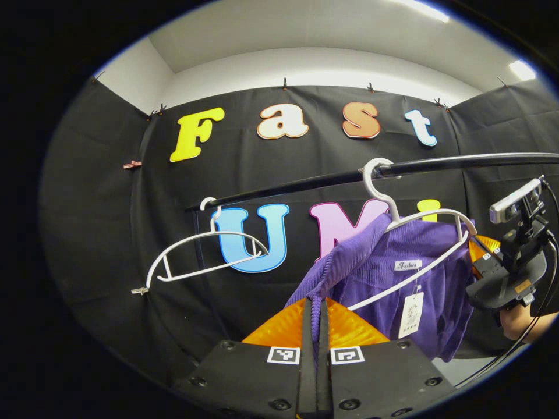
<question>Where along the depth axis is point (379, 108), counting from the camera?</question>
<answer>29.8 in</answer>
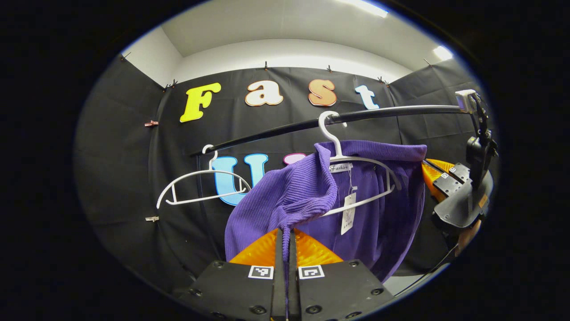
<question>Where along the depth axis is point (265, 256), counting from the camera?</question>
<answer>3.2 in</answer>
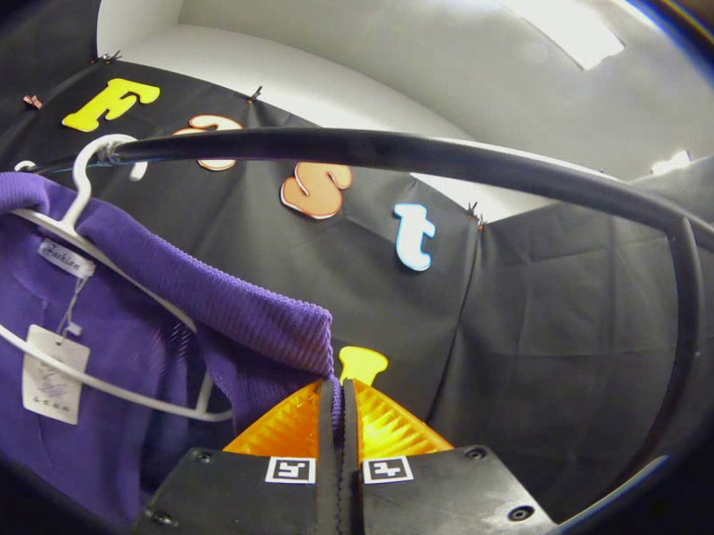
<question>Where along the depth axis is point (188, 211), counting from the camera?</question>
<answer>25.3 in</answer>
